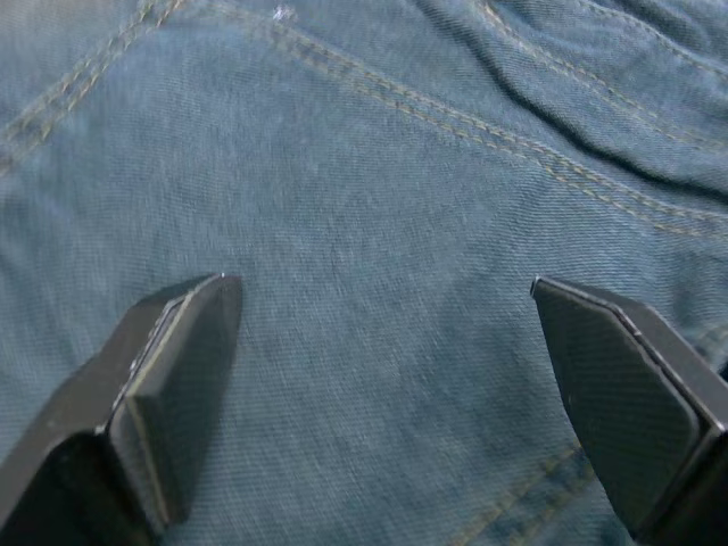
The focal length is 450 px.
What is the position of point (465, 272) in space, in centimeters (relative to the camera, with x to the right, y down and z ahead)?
(2.8, 0.1, 12.0)

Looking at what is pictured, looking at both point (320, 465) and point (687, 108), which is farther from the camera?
point (687, 108)

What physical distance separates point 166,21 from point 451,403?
138mm

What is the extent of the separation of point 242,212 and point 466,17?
0.101 metres

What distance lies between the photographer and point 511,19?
15.2 centimetres

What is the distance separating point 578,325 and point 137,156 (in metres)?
0.114

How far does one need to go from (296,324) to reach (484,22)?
12.0cm

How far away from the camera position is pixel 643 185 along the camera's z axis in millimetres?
136

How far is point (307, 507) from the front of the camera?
0.302ft

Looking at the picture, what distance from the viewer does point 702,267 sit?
0.410 feet

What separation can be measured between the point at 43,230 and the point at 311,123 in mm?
76

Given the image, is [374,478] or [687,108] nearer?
[374,478]

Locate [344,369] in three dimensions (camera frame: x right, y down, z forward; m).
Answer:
(-0.004, 0.023, 0.105)

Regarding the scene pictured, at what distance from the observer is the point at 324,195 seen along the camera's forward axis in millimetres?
124

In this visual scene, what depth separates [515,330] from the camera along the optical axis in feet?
0.374

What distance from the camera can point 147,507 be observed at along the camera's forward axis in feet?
0.202

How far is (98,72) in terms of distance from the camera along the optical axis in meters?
0.124

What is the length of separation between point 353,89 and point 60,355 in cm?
10.7

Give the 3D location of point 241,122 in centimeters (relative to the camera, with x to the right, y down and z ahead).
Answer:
(-3.5, -4.3, 12.8)

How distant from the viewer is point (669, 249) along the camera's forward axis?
129 millimetres

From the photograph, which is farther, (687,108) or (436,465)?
(687,108)
